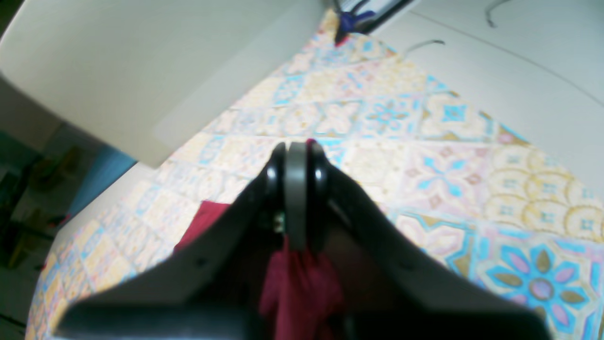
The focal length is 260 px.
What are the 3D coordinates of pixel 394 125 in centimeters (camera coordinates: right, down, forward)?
(13.3, -6.5, 37.0)

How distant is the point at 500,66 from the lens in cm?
32.7

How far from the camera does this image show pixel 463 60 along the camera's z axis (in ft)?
1.198

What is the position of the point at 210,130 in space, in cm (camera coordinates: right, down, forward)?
(-25.2, -11.2, 71.3)

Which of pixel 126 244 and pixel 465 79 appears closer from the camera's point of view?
pixel 465 79

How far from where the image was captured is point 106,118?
648 mm

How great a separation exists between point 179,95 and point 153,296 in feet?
2.329

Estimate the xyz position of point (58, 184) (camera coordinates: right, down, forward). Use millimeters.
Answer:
(-2321, 135, 2434)

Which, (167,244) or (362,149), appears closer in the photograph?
(362,149)

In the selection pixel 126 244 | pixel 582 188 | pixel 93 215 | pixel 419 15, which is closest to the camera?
pixel 582 188

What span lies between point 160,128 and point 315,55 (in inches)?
17.97

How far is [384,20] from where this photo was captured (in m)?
0.531

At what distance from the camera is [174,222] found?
0.562m

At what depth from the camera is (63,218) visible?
1.050m

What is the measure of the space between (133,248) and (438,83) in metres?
0.707

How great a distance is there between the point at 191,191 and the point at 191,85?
26.9 centimetres

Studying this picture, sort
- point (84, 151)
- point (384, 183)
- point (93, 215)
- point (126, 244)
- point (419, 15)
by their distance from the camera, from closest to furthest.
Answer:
1. point (384, 183)
2. point (419, 15)
3. point (126, 244)
4. point (93, 215)
5. point (84, 151)

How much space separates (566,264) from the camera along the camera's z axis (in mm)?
200

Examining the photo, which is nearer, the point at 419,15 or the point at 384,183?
the point at 384,183

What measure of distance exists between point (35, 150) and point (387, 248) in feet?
11.531

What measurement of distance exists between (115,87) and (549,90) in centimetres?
79.0

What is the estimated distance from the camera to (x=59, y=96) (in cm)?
58.6

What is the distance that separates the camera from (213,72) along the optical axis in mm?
644
